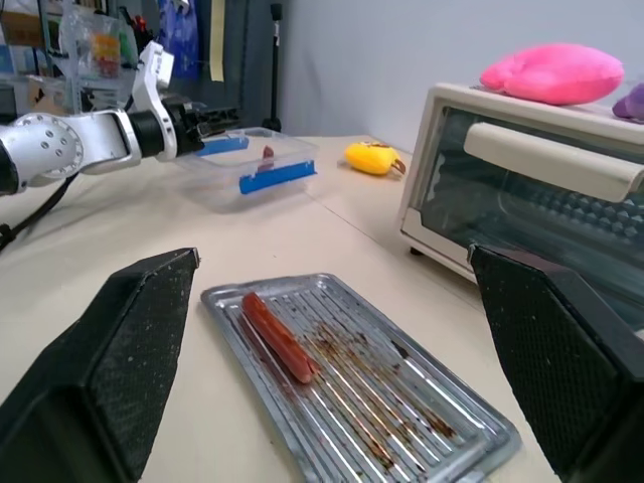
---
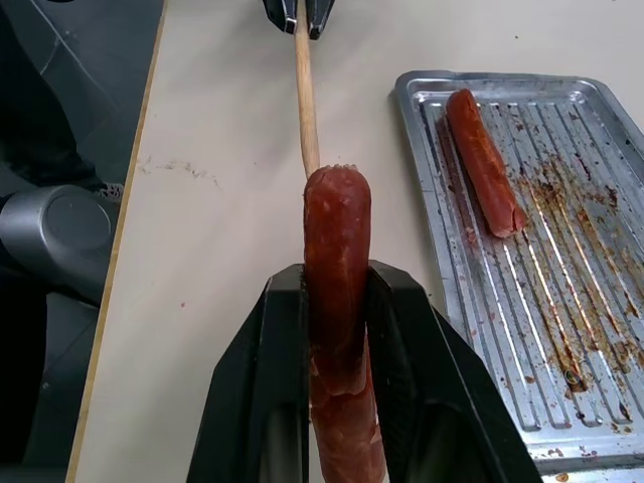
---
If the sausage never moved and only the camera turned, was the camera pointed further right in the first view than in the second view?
Yes.
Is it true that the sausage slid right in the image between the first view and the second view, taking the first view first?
Yes.
